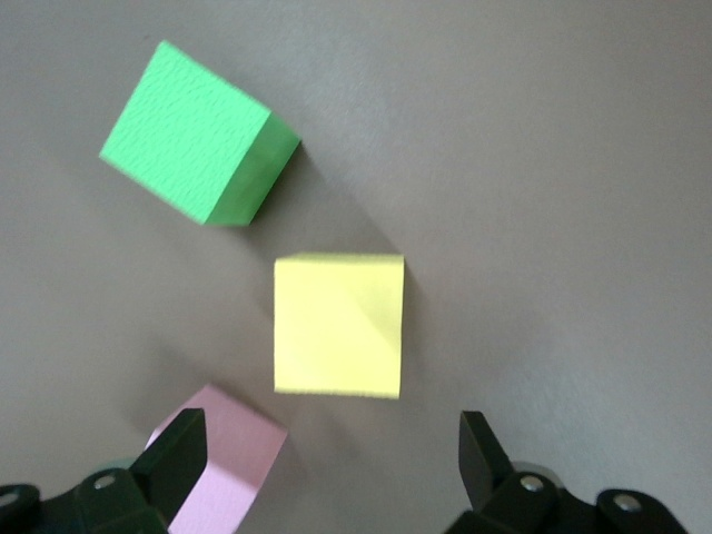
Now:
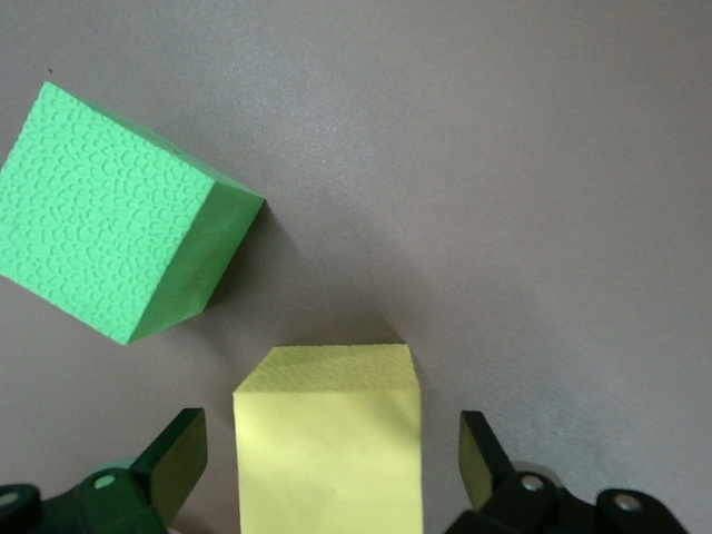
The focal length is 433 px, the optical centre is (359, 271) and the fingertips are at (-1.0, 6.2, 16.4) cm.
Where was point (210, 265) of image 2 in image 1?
[259, 183]
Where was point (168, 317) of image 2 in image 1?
[230, 214]
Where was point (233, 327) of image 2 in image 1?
[270, 238]
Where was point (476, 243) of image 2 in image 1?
[461, 180]
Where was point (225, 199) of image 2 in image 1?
[275, 130]
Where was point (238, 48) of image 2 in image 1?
[287, 23]
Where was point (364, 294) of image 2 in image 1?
[371, 216]
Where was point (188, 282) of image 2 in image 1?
[245, 190]
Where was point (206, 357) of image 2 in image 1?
[250, 259]
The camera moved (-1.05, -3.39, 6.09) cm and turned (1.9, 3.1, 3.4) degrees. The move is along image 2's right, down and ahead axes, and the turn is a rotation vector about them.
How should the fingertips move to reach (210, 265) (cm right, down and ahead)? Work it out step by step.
In image 1: (259, 183)
Lens distortion: small
Corrected for the turn = (259, 183) rotated by (-1.9, -3.1, -3.4) degrees = (230, 204)
Disparity in y = 204 - 265 = -61 px
Pixels from centre = 204 - 271 = -67 px
Depth = (focal length * move down - pixels from centre * move ahead) / disparity = (433 * (-3.39) - (-67) * 6.09) / (-61) = (-1467.87 - (-408.03)) / (-61) = -1059.84 / (-61) = 17.4 cm
Right of the camera = (x - centre x) * depth / focal length = (210 - 359) * 17.4 / 433 = -6.0 cm
Down from the camera = (y - centre y) * depth / focal length = (265 - 271) * 17.4 / 433 = -0.2 cm
Offset = (right, down, depth) - fingertips = (-6.0, -0.2, 17.4) - (-1.0, 6.2, 16.4) = (-5.0, -6.4, 1.0) cm
Between the fingers? no
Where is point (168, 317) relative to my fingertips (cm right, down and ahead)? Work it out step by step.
In image 1: (230, 214)
Lens distortion: small
Corrected for the turn = (230, 214) rotated by (-1.9, -3.1, -3.4) degrees = (202, 236)
Disparity in y = 236 - 317 = -81 px
Pixels from centre = 236 - 271 = -35 px
Depth = (focal length * move down - pixels from centre * move ahead) / disparity = (433 * (-3.39) - (-35) * 6.09) / (-81) = (-1467.87 - (-213.15)) / (-81) = -1254.72 / (-81) = 15.5 cm
Right of the camera = (x - centre x) * depth / focal length = (168 - 359) * 15.5 / 433 = -6.8 cm
Down from the camera = (y - centre y) * depth / focal length = (317 - 271) * 15.5 / 433 = 1.6 cm
Offset = (right, down, depth) - fingertips = (-6.8, 1.6, 15.5) - (-1.0, 6.2, 16.4) = (-5.8, -4.6, -0.9) cm
Between the fingers? no
